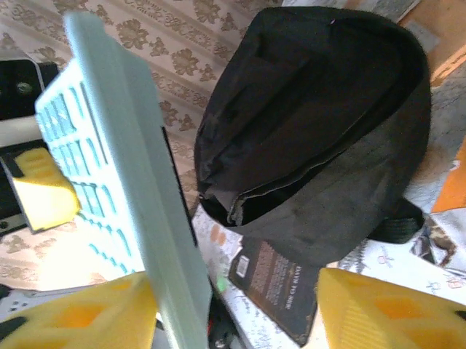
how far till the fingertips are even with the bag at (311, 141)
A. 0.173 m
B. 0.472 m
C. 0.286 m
A
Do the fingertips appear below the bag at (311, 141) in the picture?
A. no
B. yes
B
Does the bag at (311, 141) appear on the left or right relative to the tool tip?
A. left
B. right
B
